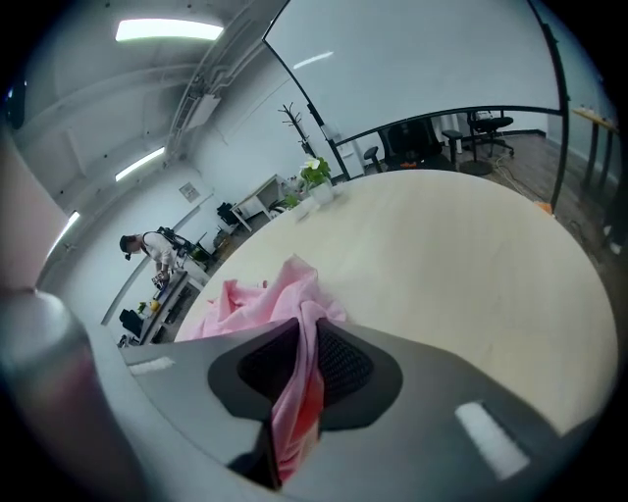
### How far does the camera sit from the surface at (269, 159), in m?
2.92 m

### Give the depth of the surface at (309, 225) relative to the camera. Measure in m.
0.42 m

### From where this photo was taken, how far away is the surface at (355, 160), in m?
2.29 m

